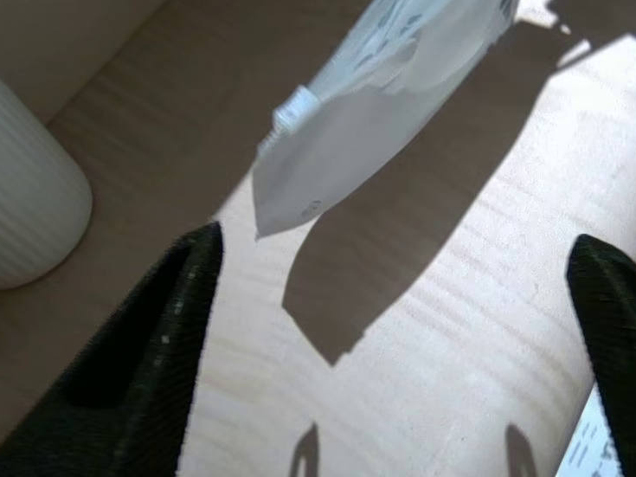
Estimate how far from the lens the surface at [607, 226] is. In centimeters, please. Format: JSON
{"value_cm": 28.2}
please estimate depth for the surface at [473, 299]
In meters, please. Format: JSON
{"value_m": 0.274}
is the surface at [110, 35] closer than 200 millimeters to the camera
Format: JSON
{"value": false}
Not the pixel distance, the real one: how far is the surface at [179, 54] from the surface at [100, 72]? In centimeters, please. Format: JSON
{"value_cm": 5.6}
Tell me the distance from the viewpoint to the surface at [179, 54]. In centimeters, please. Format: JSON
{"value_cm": 40.1}
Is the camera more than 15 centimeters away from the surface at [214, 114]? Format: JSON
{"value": true}
